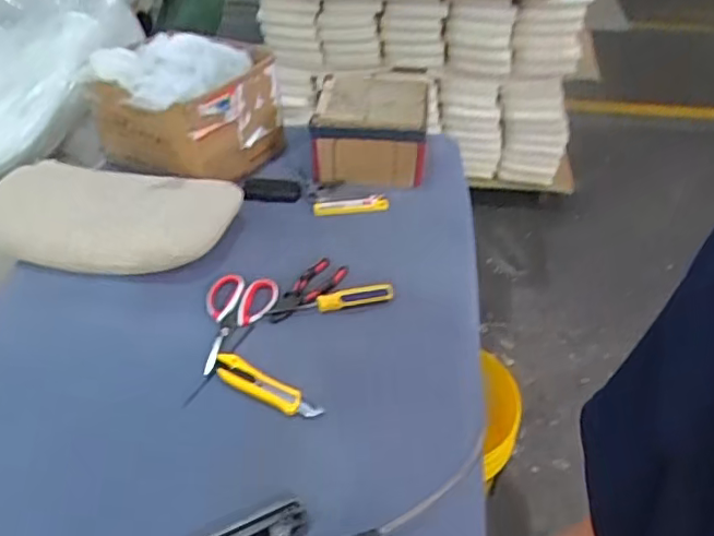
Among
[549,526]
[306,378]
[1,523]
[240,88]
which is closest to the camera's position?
[1,523]

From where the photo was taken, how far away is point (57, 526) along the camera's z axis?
73.4cm

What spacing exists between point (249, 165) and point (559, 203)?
1.434m

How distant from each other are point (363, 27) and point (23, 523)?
157.1 cm

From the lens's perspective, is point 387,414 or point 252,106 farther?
point 252,106

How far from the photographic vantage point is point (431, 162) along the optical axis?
1.105 m

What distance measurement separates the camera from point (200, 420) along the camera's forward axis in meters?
0.805

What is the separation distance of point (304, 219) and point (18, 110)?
0.735 m

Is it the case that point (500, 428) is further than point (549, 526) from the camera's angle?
No

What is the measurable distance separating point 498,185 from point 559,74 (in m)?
0.482

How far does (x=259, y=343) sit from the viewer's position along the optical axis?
887mm

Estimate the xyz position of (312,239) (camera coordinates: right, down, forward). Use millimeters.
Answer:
(-74, -47, 1046)

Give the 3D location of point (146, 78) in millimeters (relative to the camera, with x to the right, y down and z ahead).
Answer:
(-415, -375, 1235)

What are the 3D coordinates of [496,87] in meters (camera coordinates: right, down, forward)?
(0.421, -0.545, 1.899)

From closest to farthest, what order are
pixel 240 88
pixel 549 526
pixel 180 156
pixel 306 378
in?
pixel 306 378 < pixel 240 88 < pixel 180 156 < pixel 549 526

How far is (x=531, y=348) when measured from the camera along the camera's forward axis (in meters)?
1.817

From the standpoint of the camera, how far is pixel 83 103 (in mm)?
1282

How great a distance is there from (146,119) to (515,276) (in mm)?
1341

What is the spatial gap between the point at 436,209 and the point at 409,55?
90.5 centimetres

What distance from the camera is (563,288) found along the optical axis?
6.483 feet

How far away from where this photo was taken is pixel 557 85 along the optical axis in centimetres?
188.1

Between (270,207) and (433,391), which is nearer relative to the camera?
(433,391)

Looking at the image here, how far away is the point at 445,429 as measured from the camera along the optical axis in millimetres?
905
